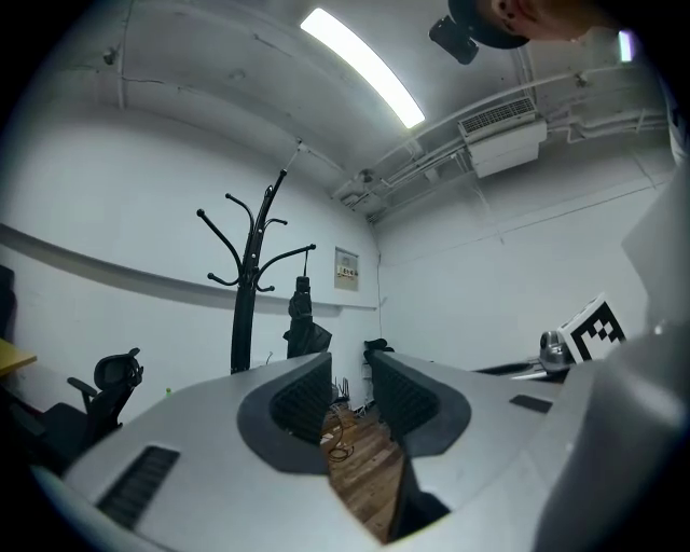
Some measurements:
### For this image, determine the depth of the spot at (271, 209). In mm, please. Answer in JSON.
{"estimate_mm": 1524}

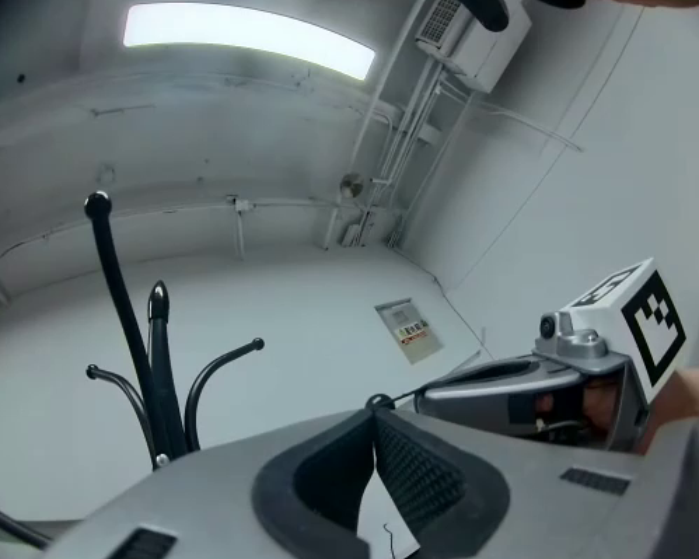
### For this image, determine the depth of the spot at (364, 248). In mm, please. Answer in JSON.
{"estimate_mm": 2213}

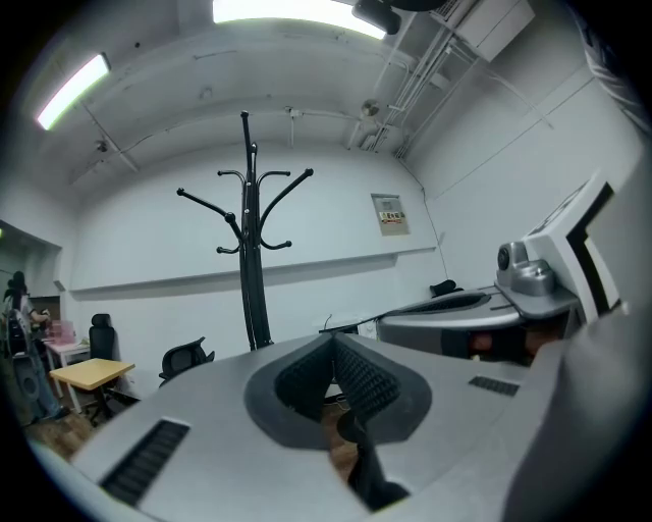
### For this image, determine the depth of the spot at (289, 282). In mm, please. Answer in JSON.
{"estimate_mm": 1412}

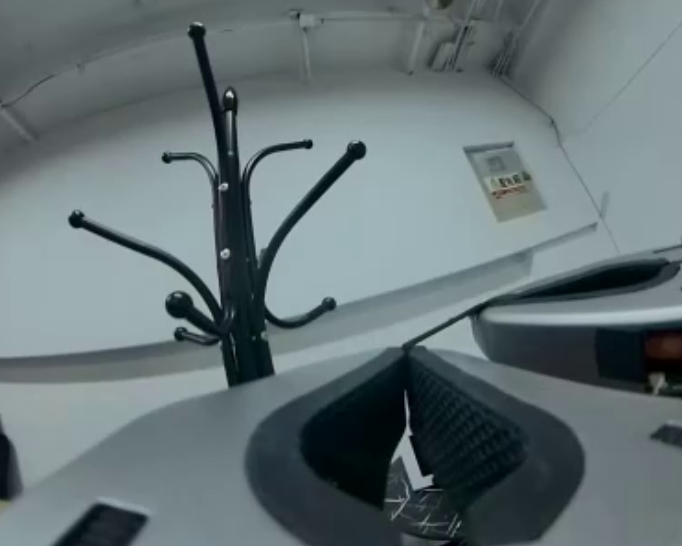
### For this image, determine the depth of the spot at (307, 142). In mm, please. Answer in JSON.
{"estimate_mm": 503}

